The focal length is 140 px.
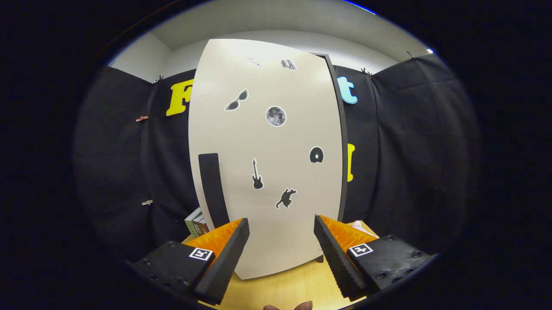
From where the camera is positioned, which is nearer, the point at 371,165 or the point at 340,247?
the point at 340,247

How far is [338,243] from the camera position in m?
0.086

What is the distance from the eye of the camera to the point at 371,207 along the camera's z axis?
3.624 feet

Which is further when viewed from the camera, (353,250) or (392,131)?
(392,131)

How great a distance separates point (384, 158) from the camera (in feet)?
3.292

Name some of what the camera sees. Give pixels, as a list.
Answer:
- wooden table [284, 286]
- black vertical handle strip [213, 189]

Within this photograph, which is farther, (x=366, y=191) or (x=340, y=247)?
(x=366, y=191)

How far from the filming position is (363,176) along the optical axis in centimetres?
108.9

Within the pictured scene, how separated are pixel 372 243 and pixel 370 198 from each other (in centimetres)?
136.2

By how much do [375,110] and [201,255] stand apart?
152.0 cm

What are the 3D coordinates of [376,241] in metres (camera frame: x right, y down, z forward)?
(0.069, 0.066, 0.065)

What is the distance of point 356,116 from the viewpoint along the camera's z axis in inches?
41.22

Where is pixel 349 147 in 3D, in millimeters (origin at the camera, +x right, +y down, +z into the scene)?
(576, -129, 1068)

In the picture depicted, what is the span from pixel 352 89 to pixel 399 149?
0.742 m

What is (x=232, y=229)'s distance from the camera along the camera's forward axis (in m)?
0.119

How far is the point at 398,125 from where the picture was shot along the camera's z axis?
822 millimetres

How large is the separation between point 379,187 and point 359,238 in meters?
1.301

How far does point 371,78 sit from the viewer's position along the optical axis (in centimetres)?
102.1
